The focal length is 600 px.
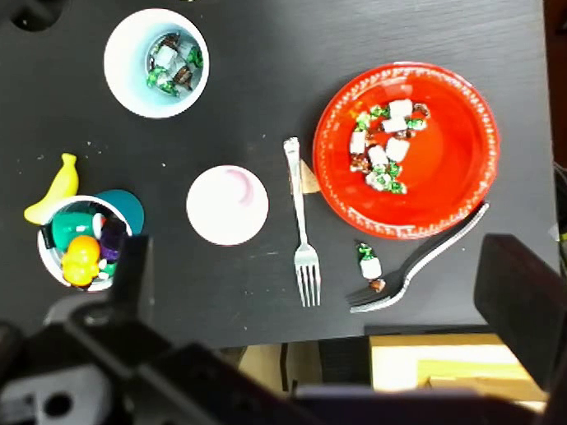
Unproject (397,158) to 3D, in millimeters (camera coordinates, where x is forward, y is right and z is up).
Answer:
(657, 118, 58)

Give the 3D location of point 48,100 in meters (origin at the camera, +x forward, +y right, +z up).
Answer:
(0.658, -0.268, 0.128)

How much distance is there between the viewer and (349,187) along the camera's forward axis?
65.7 centimetres

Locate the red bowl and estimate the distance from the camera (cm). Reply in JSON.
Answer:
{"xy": [453, 154], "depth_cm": 65.9}

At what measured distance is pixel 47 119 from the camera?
664mm

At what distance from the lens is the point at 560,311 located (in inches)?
5.34

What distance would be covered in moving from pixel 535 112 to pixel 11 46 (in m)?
0.570

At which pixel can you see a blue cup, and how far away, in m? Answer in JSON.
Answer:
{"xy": [122, 66], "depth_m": 0.565}

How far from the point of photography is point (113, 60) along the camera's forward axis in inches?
21.49

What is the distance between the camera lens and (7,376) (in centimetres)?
9.6

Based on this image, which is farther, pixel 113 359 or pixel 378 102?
pixel 378 102

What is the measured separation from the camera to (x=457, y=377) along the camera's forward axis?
0.712 meters

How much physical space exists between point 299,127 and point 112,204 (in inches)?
8.63

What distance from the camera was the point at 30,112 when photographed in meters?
0.661

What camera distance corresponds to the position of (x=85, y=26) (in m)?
0.639

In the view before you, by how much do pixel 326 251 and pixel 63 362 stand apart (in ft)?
1.970

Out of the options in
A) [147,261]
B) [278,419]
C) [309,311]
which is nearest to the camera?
[278,419]

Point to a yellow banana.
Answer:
[56, 193]

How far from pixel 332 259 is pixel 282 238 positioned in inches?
2.43

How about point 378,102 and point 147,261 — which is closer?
point 147,261
